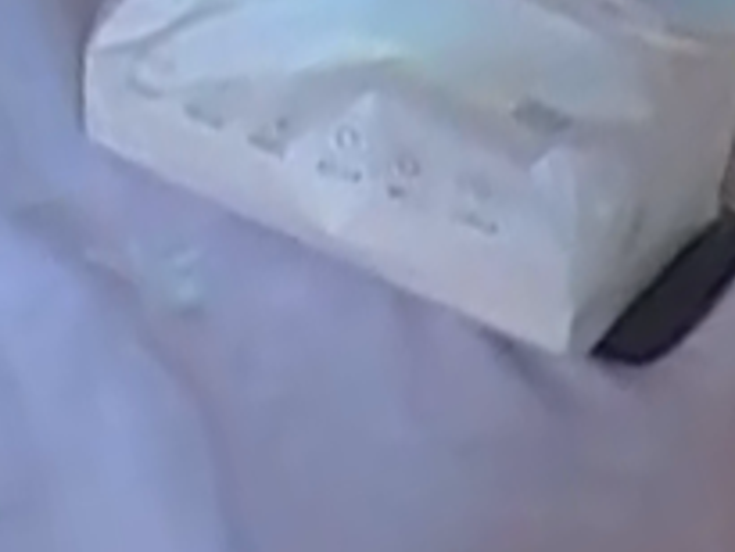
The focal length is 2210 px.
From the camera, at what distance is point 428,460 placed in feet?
1.790

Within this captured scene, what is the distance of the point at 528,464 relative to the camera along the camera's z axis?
1.795 ft

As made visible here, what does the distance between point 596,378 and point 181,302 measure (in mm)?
112

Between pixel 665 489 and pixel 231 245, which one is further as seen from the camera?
pixel 231 245

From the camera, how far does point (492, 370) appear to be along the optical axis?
1.871ft

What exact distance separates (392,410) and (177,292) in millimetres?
75

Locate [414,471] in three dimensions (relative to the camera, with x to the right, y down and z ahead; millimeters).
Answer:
(11, 48, 543)

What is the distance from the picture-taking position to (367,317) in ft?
1.885

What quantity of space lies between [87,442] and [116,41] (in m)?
0.128

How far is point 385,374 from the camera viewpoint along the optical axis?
564mm

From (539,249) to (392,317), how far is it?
1.77 inches

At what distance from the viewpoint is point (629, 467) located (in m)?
0.551

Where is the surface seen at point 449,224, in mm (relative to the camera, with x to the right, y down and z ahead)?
(21, -13, 569)

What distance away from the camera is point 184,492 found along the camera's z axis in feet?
1.695

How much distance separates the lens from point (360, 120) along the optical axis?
578 millimetres

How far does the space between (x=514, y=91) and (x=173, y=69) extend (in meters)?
0.096

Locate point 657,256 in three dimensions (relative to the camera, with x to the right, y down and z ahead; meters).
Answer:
(0.078, -0.005, 0.601)

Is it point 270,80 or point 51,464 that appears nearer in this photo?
point 51,464

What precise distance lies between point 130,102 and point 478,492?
151 mm

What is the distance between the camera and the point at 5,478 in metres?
0.522
